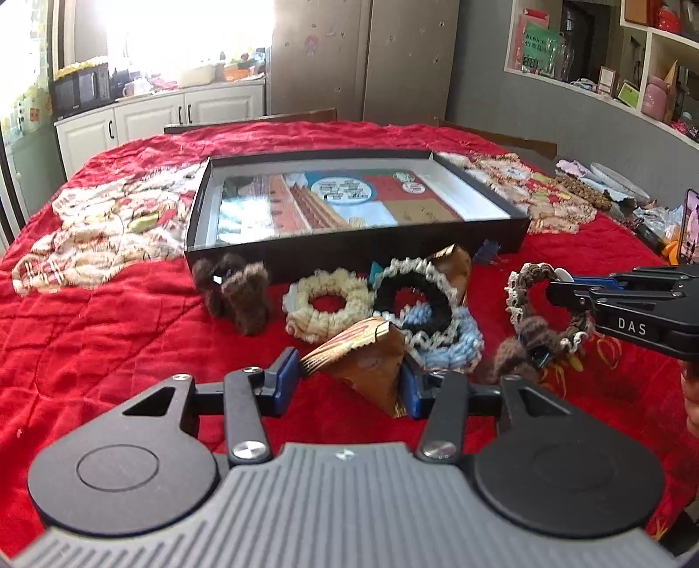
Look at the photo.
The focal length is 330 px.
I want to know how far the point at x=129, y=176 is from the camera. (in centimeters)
41.3
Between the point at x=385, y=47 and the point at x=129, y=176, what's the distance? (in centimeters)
133.6
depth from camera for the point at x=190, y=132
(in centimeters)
56.7
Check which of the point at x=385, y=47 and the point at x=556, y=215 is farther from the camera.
point at x=385, y=47
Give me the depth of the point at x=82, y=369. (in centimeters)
16.2
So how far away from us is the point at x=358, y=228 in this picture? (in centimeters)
23.9
